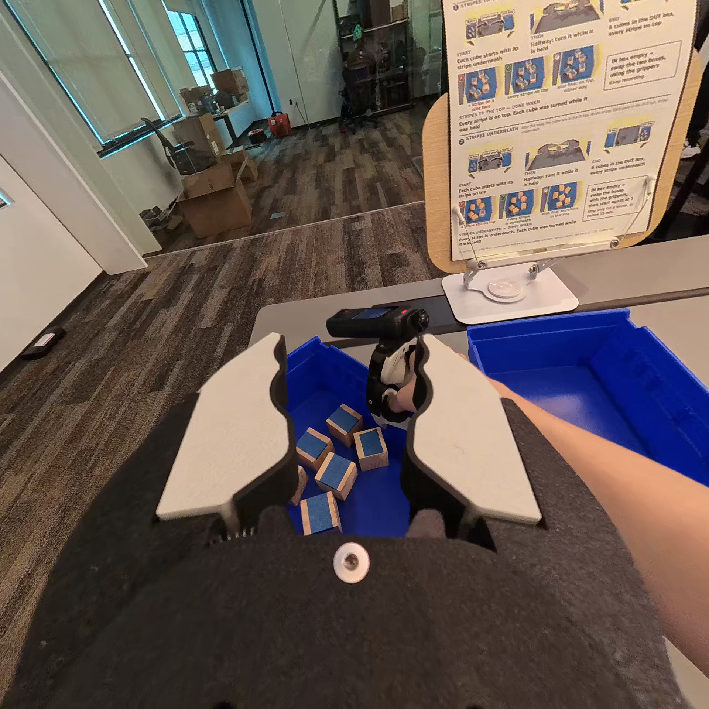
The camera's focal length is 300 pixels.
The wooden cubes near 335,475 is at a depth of 0.374 meters.
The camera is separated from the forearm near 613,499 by 0.214 meters.
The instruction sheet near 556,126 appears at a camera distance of 0.392 meters.
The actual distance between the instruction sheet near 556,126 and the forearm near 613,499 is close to 0.448 meters.
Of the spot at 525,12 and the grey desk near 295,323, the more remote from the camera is the grey desk near 295,323.
